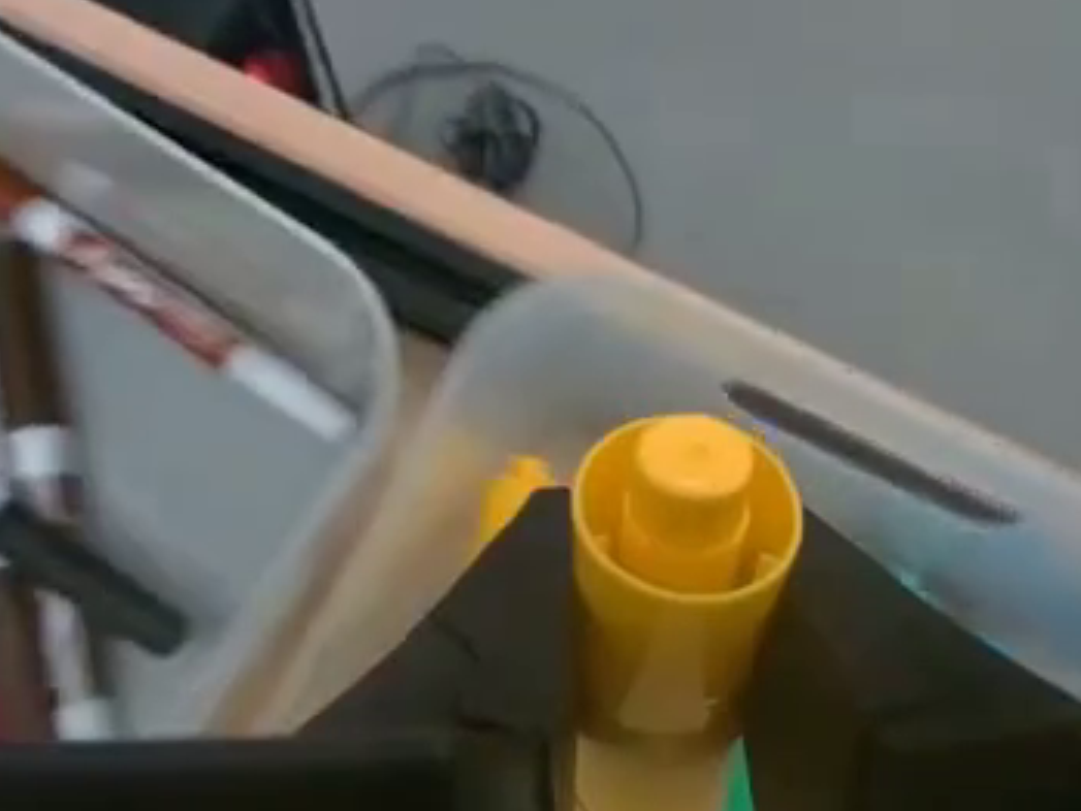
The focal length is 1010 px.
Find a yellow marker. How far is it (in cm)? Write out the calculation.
Pixel: (689, 506)
Endpoints: (577, 575), (785, 575)
Span in pixels = 785 - 577 = 208 px
Actual span ~ 1.6 cm
Distance from the camera = focal length * actual span / span in pixels = 1010 * 1.6 / 208 = 7.8 cm
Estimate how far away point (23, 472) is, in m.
0.215
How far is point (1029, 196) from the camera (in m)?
1.215
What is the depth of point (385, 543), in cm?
15.8
